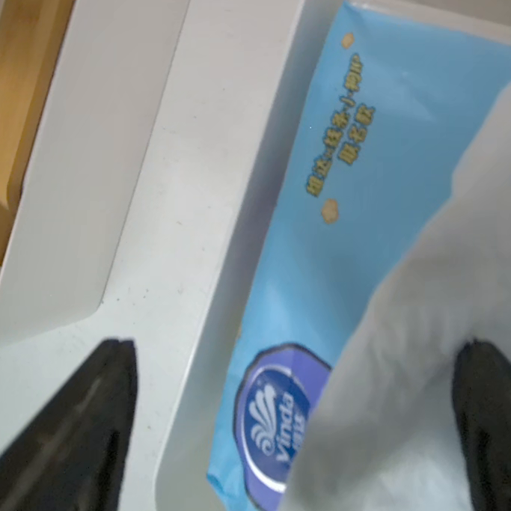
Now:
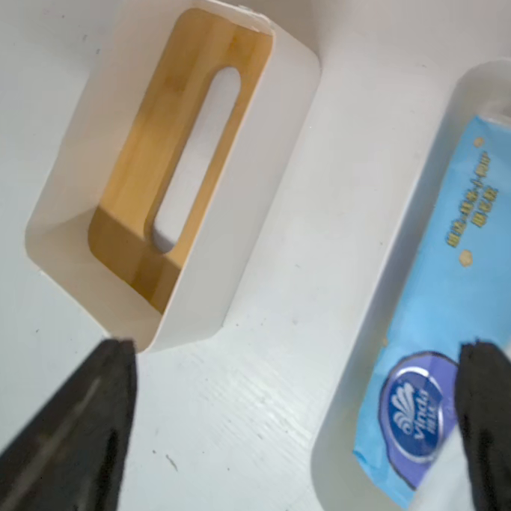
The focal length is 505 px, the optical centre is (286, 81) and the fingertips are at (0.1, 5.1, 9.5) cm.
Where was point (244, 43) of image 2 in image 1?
out of view
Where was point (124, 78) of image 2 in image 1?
out of view
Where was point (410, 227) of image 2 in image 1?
[264, 171]
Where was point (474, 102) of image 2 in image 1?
out of view
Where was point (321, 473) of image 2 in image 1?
[167, 505]
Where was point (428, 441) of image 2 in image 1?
[293, 463]
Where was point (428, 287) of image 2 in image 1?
[285, 256]
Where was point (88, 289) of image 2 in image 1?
out of view
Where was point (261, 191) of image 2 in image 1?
[122, 136]
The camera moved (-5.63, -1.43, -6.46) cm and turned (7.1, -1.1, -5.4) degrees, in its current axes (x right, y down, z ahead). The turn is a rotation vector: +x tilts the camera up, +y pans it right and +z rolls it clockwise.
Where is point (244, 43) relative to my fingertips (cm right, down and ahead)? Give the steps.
Match in image 1: out of view, so can't triangulate
Estimated depth ≈ 32.3 cm
Right of the camera = (x - centre x) × depth / focal length = (244 - 286) × 32.3 / 505 = -2.7 cm
Down from the camera = (y - centre y) × depth / focal length = (43 - 81) × 32.3 / 505 = -2.4 cm
Offset = (right, down, depth) - fingertips = (-2.7, -2.4, 32.3) - (0.1, 5.1, 9.5) = (-2.8, -7.5, 22.8) cm
Would closing now pinch that exact spot? no
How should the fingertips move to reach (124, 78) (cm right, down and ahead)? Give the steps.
Match in image 1: out of view, so can't triangulate
Estimated depth ≈ 33.3 cm
Right of the camera = (x - centre x) × depth / focal length = (124 - 286) × 33.3 / 505 = -10.7 cm
Down from the camera = (y - centre y) × depth / focal length = (78 - 81) × 33.3 / 505 = -0.2 cm
Offset = (right, down, depth) - fingertips = (-10.7, -0.2, 33.3) - (0.1, 5.1, 9.5) = (-10.8, -5.3, 23.8) cm
Would closing now pinch that exact spot? no
